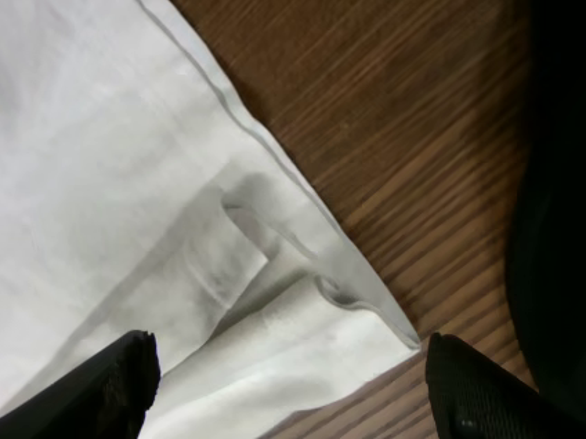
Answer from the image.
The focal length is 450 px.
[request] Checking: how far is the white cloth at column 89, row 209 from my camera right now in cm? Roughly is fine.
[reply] about 19 centimetres
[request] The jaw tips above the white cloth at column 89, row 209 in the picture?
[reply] no
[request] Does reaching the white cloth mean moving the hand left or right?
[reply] left
